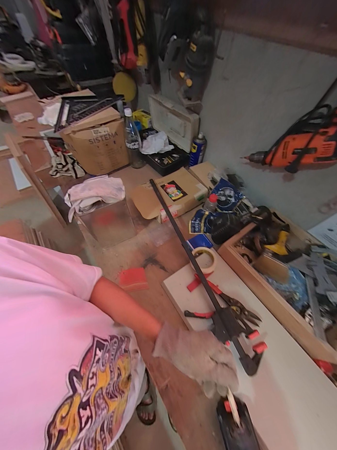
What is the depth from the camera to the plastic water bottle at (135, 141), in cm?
81.0
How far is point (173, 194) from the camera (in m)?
0.702
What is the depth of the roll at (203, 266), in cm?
58.5
